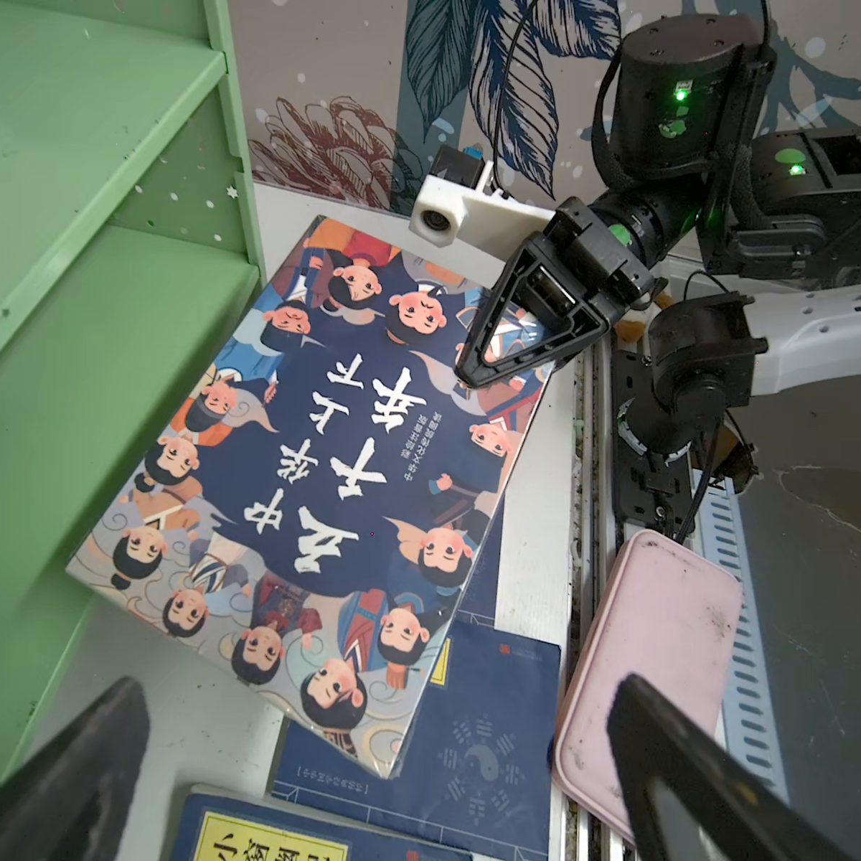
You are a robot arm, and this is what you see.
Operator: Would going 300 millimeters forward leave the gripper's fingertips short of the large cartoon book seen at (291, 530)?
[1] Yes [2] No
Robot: 2
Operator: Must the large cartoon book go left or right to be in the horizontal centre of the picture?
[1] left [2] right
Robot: 2
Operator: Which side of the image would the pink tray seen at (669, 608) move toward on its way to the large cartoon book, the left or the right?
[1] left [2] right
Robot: 1
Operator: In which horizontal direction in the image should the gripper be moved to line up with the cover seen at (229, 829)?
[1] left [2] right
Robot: 1
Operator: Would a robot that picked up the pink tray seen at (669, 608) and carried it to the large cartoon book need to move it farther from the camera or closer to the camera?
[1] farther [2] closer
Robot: 2
